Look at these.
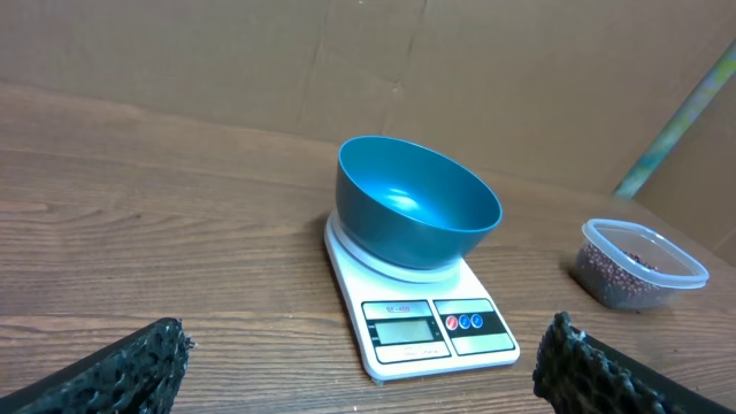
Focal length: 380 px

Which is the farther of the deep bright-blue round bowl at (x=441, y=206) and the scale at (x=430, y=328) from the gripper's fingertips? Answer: deep bright-blue round bowl
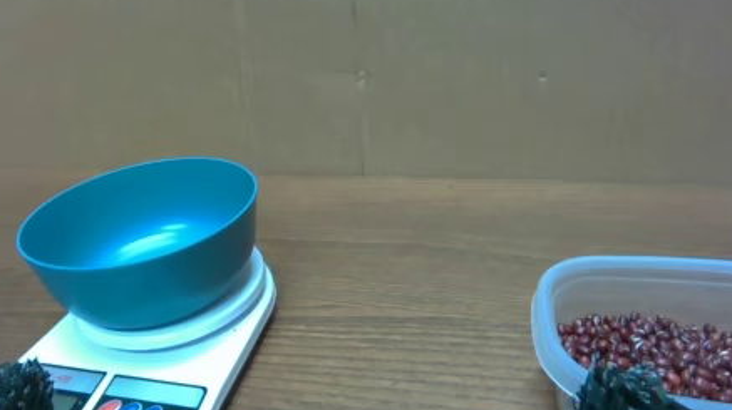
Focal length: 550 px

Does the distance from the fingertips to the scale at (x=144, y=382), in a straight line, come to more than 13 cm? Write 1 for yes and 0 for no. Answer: 1
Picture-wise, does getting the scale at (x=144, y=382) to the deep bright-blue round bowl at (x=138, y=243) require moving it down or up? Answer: up
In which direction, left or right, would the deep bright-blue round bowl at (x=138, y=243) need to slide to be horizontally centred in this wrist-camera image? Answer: right
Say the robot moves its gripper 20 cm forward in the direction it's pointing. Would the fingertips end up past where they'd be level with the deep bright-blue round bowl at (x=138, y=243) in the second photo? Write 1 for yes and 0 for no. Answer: 0
